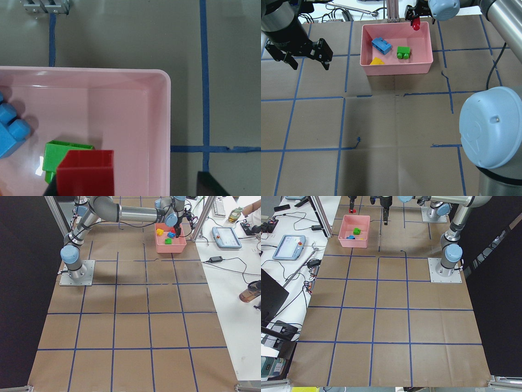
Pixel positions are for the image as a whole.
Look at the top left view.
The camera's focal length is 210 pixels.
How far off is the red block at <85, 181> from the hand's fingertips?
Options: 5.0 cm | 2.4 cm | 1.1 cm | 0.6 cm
5.0 cm
